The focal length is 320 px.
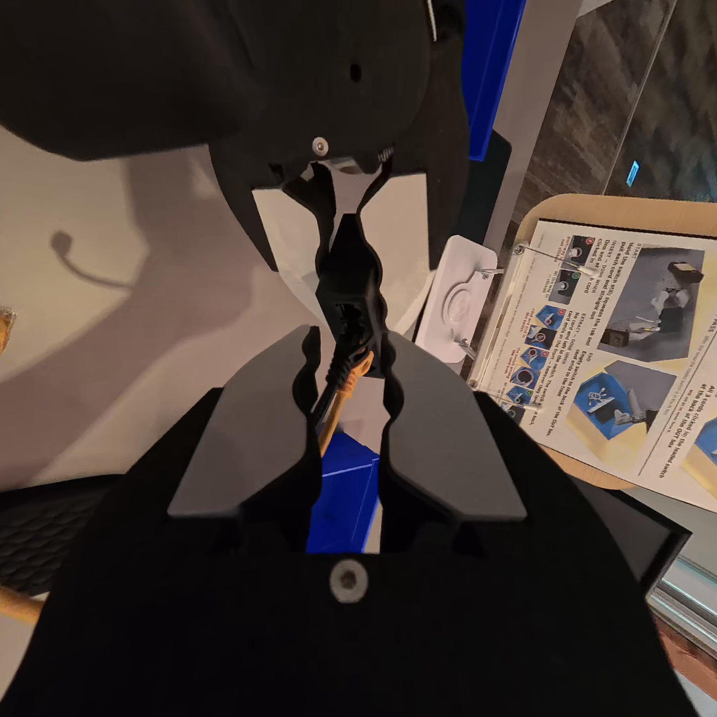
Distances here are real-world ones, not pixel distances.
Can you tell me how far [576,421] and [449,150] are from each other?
0.434 metres

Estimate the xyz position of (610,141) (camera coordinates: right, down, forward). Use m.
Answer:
(1.683, -1.455, 2.188)

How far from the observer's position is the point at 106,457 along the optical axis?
342mm

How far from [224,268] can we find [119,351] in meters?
0.135

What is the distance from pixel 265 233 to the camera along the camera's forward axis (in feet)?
0.466

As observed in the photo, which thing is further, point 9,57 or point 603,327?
point 603,327

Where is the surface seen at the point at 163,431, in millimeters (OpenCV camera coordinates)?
(-229, 85, 368)

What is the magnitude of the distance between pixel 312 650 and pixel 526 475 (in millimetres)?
53

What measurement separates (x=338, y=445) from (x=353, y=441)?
0.033 m

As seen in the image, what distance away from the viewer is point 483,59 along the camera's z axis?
1.208 ft

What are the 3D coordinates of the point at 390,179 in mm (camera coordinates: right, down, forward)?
(11, -65, 116)

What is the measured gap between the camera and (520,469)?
0.235 ft

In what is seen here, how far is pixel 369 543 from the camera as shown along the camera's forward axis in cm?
73.0

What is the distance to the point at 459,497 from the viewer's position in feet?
0.215

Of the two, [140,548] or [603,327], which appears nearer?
[140,548]

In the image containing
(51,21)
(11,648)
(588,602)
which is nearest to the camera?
(51,21)

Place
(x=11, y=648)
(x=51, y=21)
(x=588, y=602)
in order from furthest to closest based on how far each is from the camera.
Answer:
(x=11, y=648) > (x=588, y=602) > (x=51, y=21)

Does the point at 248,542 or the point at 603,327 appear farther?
the point at 603,327

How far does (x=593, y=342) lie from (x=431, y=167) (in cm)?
40.1

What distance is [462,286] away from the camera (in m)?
0.587

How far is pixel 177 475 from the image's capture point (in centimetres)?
6.7

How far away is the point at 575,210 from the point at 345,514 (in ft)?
1.824

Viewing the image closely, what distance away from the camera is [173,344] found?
0.343 meters
